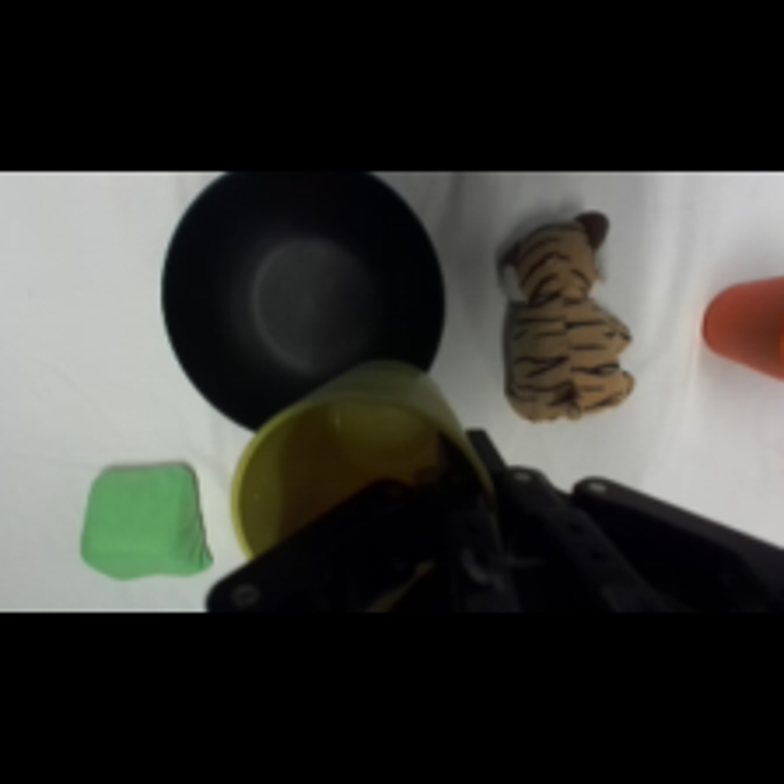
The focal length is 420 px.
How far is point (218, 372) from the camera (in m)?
0.286
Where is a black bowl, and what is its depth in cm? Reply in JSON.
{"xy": [278, 285], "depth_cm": 31.8}
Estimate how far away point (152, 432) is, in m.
0.347
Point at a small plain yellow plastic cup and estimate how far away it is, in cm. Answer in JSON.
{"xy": [379, 421], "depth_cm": 19.7}
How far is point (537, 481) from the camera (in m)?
0.116
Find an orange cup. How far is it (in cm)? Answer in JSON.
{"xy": [743, 323], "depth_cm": 29.0}
